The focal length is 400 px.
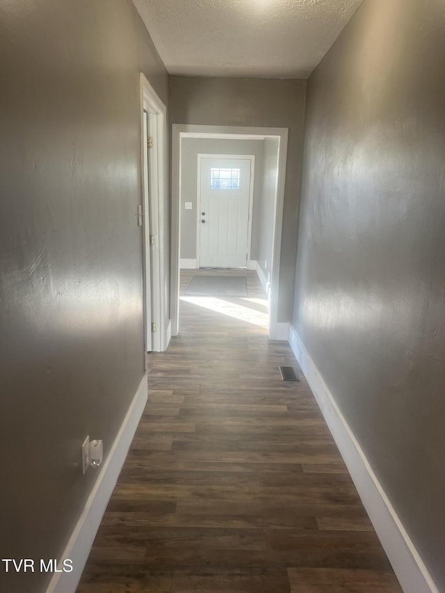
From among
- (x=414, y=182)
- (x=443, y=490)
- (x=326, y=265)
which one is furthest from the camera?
(x=326, y=265)

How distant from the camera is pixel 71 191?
1.34 m

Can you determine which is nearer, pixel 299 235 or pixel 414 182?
pixel 414 182

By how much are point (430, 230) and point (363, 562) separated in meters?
1.33

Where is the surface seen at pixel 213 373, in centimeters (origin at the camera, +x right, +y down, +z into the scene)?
(-8, 64, 327)

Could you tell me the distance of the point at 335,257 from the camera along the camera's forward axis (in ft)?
8.34

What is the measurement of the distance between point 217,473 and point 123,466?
0.50m

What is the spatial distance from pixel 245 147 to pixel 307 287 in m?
4.75

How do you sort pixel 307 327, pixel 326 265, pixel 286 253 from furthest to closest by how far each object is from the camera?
1. pixel 286 253
2. pixel 307 327
3. pixel 326 265

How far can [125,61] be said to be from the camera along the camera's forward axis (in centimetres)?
201

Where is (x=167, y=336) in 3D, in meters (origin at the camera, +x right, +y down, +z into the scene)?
(-0.53, 0.39, 3.86)

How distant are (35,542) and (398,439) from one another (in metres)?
1.32

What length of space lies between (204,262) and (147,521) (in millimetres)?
6153

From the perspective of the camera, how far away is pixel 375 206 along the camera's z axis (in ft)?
6.19

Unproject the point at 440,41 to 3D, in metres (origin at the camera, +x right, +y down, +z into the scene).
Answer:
(0.73, -0.86, 1.33)

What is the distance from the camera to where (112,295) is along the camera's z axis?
6.11 ft

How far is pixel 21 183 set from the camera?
100 centimetres

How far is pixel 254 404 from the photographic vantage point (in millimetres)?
2818

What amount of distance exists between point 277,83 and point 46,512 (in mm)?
3629

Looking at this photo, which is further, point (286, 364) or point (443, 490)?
point (286, 364)

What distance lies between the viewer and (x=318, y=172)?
306cm

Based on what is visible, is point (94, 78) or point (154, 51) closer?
point (94, 78)

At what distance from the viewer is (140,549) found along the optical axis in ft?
5.35
